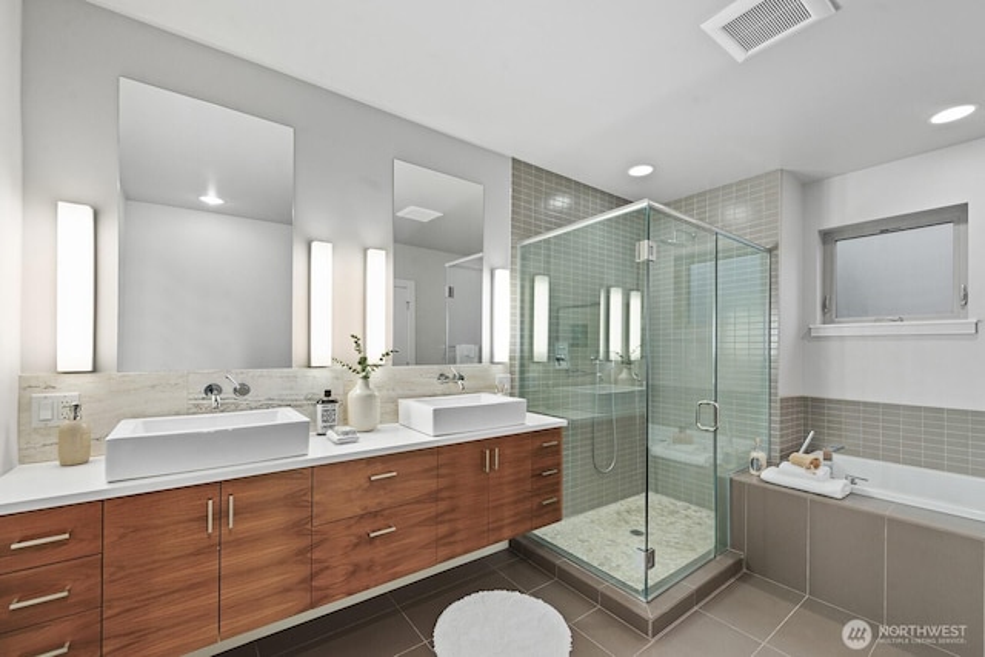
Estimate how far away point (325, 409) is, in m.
1.97
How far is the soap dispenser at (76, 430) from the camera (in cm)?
146.0
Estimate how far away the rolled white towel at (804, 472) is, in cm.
248.2
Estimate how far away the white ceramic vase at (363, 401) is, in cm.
201.6
